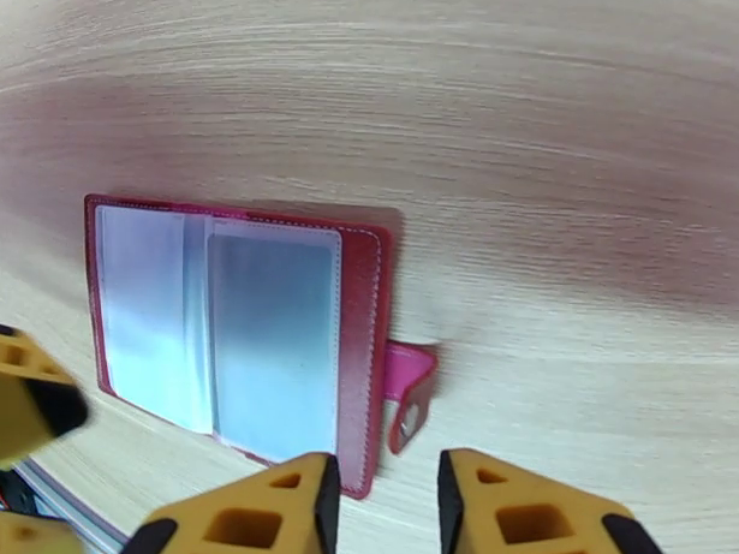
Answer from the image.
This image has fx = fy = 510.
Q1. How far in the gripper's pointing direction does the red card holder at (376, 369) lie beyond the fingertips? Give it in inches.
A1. 2.7 inches or so.

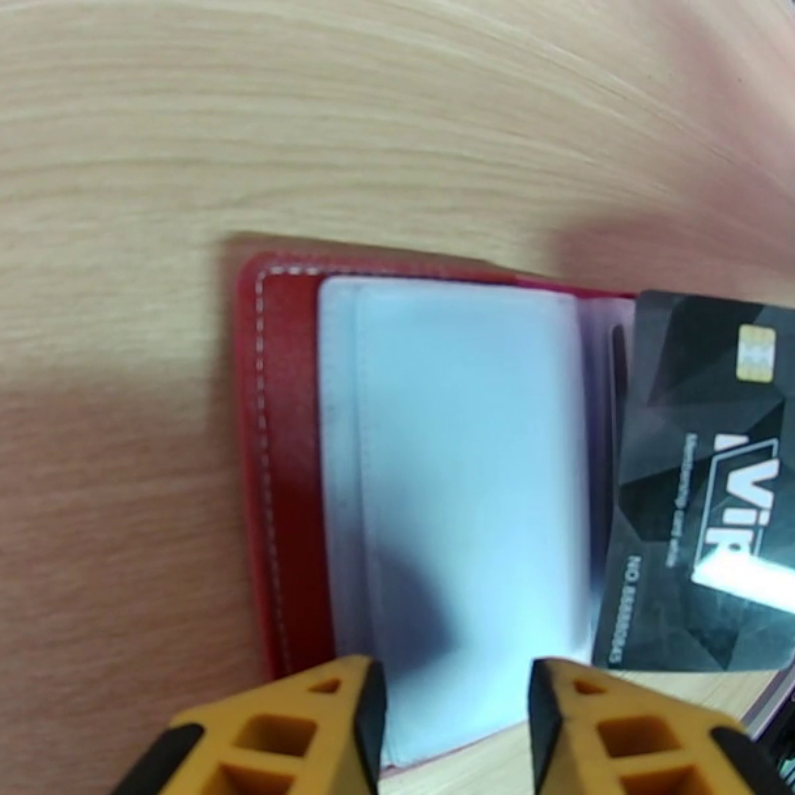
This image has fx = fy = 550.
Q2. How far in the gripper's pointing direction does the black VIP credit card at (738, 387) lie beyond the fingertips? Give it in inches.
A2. 1.4 inches or so.

